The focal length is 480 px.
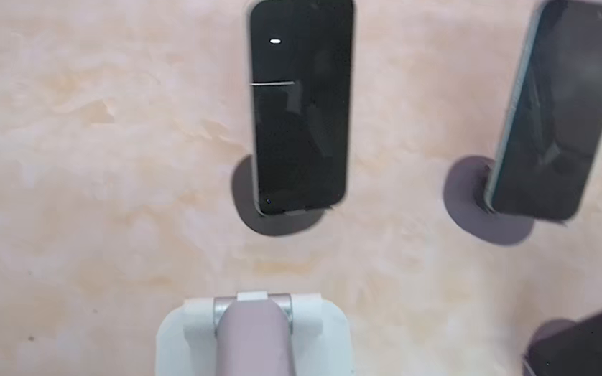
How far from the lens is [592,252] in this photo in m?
0.44

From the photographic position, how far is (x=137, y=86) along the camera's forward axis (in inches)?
18.11

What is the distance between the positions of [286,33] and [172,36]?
0.24m

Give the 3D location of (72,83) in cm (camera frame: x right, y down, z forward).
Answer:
(-22.2, -9.4, 45.3)

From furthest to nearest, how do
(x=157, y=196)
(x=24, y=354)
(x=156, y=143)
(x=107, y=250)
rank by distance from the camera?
(x=156, y=143) → (x=157, y=196) → (x=107, y=250) → (x=24, y=354)

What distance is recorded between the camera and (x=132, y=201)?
1.313ft

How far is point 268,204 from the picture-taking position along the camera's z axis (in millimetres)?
356

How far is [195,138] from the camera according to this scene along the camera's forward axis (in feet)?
1.44

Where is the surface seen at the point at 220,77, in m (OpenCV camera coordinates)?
(-0.083, -0.102, 0.479)

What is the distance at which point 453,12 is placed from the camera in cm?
56.9

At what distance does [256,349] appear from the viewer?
12.9 centimetres

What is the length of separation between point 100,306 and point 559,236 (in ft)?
1.28

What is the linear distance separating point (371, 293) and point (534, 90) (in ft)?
0.61

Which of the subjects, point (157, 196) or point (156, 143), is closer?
point (157, 196)

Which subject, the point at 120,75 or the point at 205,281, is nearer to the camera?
the point at 205,281

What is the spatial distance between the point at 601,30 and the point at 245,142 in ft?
0.93

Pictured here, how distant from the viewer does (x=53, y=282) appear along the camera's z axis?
14.08 inches

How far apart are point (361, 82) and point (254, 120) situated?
206mm

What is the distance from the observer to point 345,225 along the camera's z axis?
416 mm

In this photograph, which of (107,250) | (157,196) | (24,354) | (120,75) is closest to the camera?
(24,354)

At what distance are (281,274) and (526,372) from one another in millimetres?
200

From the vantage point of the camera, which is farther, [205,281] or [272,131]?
[205,281]

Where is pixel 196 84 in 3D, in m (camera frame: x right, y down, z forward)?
(-0.105, -0.095, 0.470)
